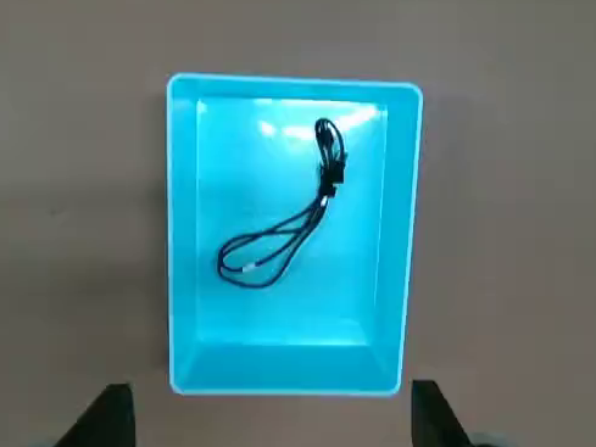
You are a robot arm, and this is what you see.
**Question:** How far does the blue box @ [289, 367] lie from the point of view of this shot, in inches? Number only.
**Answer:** 21.4

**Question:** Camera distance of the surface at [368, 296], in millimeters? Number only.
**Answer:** 579

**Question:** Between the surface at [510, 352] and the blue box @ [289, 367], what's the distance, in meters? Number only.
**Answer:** 0.286

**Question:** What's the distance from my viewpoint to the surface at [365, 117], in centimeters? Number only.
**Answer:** 54.3

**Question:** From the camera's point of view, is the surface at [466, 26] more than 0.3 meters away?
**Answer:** yes

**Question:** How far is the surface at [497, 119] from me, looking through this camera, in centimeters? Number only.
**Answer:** 54.7

